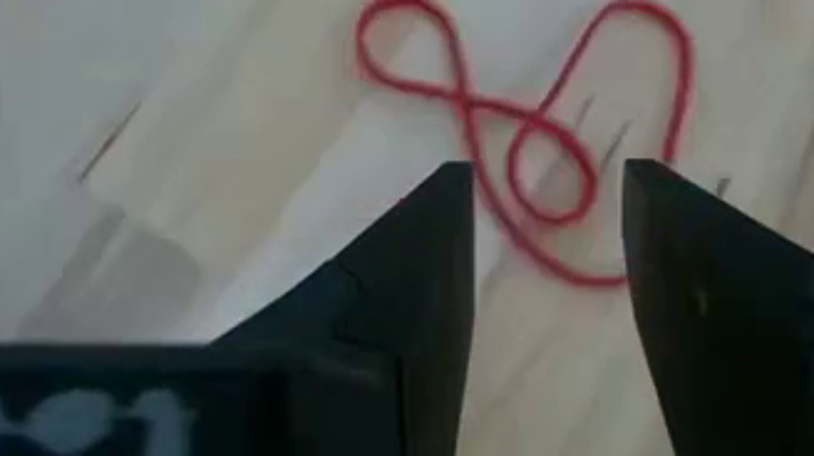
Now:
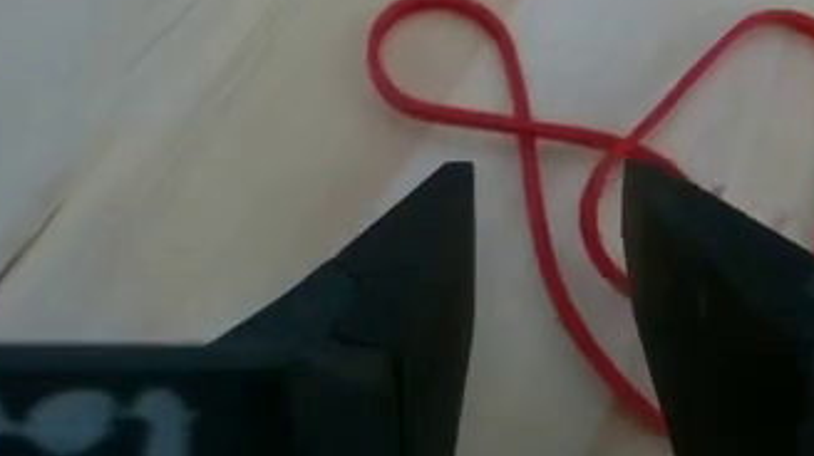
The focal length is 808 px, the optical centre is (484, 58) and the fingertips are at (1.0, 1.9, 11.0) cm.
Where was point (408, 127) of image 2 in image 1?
[383, 94]
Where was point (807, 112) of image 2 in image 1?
[650, 80]
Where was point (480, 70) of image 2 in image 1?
[434, 53]
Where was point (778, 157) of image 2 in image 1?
[630, 117]
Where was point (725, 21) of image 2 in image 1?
[597, 5]
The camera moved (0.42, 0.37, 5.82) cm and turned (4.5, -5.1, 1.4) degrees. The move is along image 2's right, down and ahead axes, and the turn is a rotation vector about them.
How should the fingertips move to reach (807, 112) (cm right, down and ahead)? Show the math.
Same point in image 1: (650, 80)
Lens distortion: small
With the camera's turn undone = (650, 80) rotated by (-4.5, 5.1, -1.4) degrees = (729, 140)
Parallax in x = 729 - 807 = -78 px
Pixels from centre = 729 - 484 = 245 px
Depth = (focal length * move right - pixels from centre * move ahead) / parallax = (808 * 0.42 - 245 * 5.82) / (-78) = (339.36 - 1425.9) / (-78) = -1086.54 / (-78) = 13.9 cm
Right of the camera = (x - centre x) * depth / focal length = (807 - 484) * 13.9 / 808 = 5.6 cm
Down from the camera = (y - centre y) * depth / focal length = (112 - 58) * 13.9 / 808 = 0.9 cm
Offset = (right, down, depth) - fingertips = (5.6, 0.9, 13.9) - (1.0, 1.9, 11.0) = (4.6, -1.0, 2.9) cm
Would closing now pinch that exact spot? no
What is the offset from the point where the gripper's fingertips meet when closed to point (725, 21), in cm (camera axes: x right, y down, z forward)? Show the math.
Same point in image 1: (597, 5)
Lens distortion: small
With the camera's turn undone = (597, 5) rotated by (-4.5, 5.1, -1.4) degrees = (671, 65)
Parallax in x = 671 - 725 = -54 px
Pixels from centre = 671 - 484 = 187 px
Depth = (focal length * move right - pixels from centre * move ahead) / parallax = (808 * 0.42 - 187 * 5.82) / (-54) = (339.36 - 1088.34) / (-54) = -748.98 / (-54) = 13.9 cm
Right of the camera = (x - centre x) * depth / focal length = (725 - 484) * 13.9 / 808 = 4.1 cm
Down from the camera = (y - centre y) * depth / focal length = (21 - 58) * 13.9 / 808 = -0.6 cm
Offset = (right, down, depth) - fingertips = (4.1, -0.6, 13.9) - (1.0, 1.9, 11.0) = (3.1, -2.5, 2.9) cm
Would closing now pinch that exact spot? no
